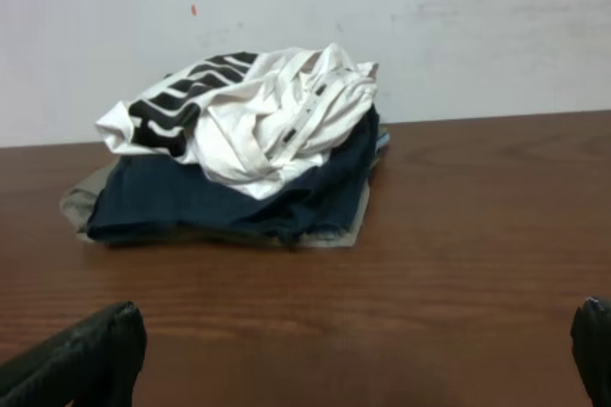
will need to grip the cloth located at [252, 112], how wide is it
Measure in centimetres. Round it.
about 23 cm

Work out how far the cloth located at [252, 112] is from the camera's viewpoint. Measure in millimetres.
about 388 mm

